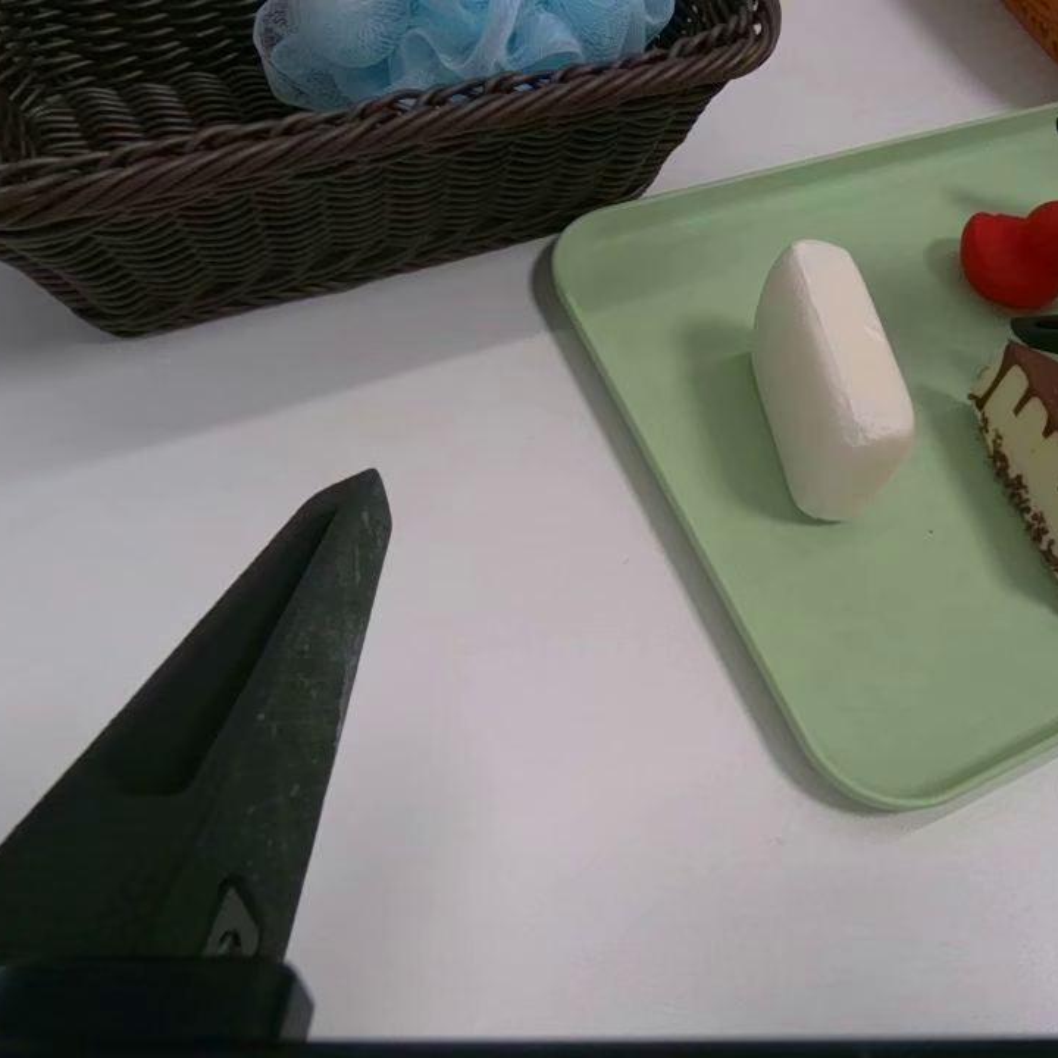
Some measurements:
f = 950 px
From the viewpoint of this photo, the soap is 12.0 in away.
Tip to tip, the soap measures about 3.7 in.
